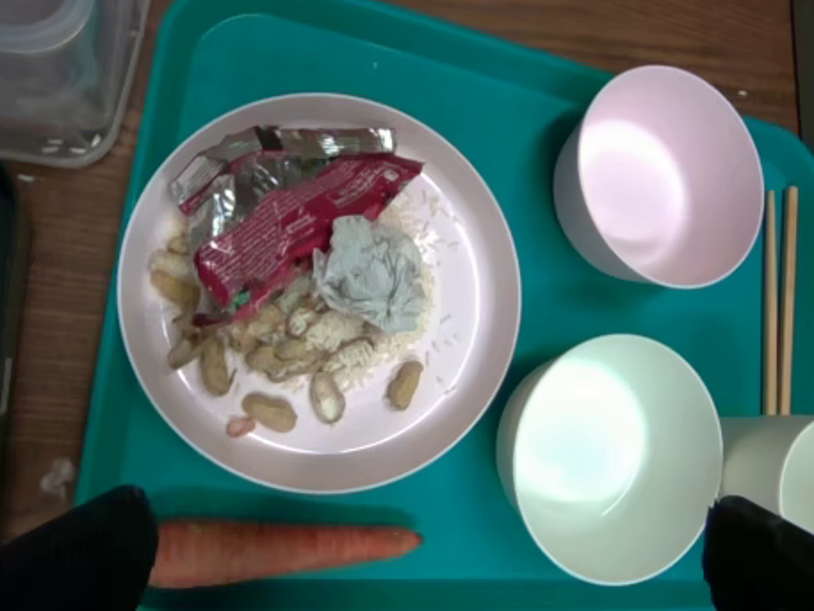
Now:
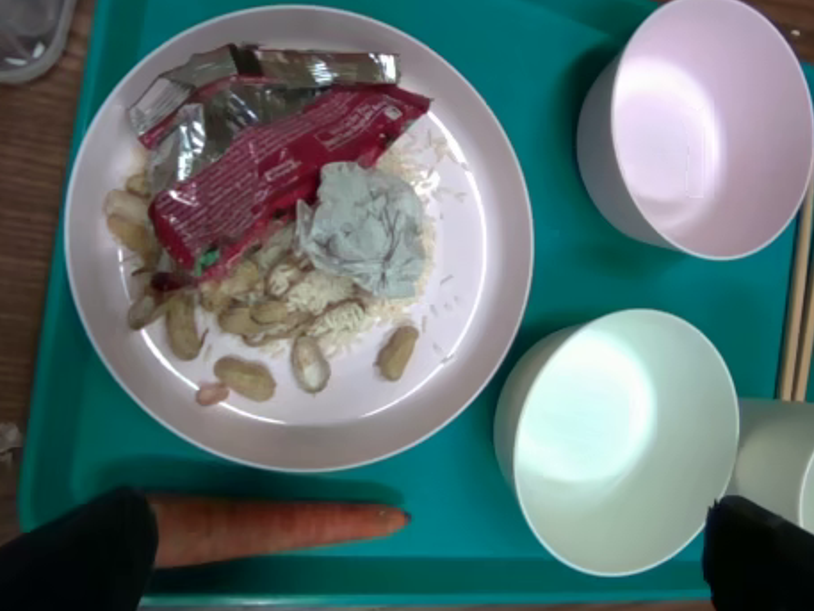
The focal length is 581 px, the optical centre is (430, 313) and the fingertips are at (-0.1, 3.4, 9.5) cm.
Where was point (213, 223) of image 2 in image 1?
[245, 267]
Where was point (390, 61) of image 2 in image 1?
[387, 134]
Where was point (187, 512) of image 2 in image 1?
[221, 532]
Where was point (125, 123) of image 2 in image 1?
[167, 195]
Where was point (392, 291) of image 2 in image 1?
[397, 325]
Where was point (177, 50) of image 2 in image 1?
[212, 133]
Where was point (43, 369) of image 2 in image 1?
[95, 409]
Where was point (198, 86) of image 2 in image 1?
[230, 160]
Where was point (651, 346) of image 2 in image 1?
[630, 366]
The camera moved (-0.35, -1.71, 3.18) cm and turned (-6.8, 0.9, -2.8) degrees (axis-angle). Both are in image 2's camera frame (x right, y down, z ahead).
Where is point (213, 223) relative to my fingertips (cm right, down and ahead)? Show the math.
Match in image 1: (245, 267)
Lens distortion: small
Without the rotation = (245, 267) rotated by (6.8, -0.9, 2.8) degrees = (236, 187)
Disparity in y = 187 - 223 = -36 px
Pixels from centre = 187 - 313 = -126 px
Depth = (focal length * move down - pixels from centre * move ahead) / disparity = (581 * (-1.71) - (-126) * 3.18) / (-36) = (-993.51 - (-400.68)) / (-36) = -592.83 / (-36) = 16.5 cm
Right of the camera = (x - centre x) * depth / focal length = (213 - 430) * 16.5 / 581 = -6.2 cm
Down from the camera = (y - centre y) * depth / focal length = (223 - 313) * 16.5 / 581 = -2.6 cm
From the fingertips = (right, down, depth) - fingertips = (-6.2, -2.6, 16.5) - (-0.1, 3.4, 9.5) = (-6.1, -6.0, 7.0) cm
Would closing now pinch that exact spot? no
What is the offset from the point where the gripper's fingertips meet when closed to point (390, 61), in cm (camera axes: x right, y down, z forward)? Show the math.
Match in image 1: (387, 134)
Lens distortion: small
Without the rotation = (387, 134) rotated by (6.8, -0.9, 2.8) degrees = (387, 53)
Disparity in y = 53 - 61 = -8 px, too small to triangulate
Estimated depth ≈ 23.3 cm
Right of the camera = (x - centre x) * depth / focal length = (390 - 430) * 23.3 / 581 = -1.6 cm
Down from the camera = (y - centre y) * depth / focal length = (61 - 313) * 23.3 / 581 = -10.1 cm
From the fingertips = (right, down, depth) - fingertips = (-1.6, -10.1, 23.3) - (-0.1, 3.4, 9.5) = (-1.5, -13.5, 13.8) cm
Would closing now pinch that exact spot? no
